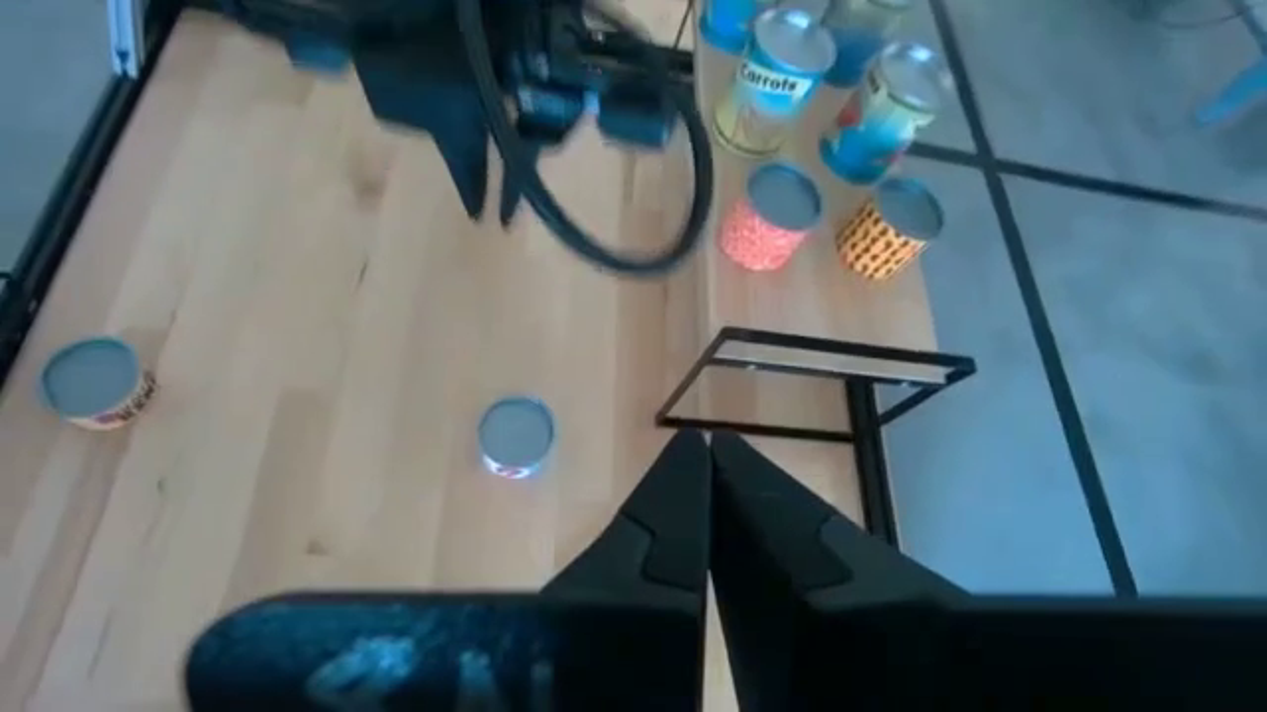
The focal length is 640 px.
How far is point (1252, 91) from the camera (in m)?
2.541
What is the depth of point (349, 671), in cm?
3.4
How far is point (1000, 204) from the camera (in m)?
2.151
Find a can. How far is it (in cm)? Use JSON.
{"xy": [788, 58], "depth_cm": 48.2}
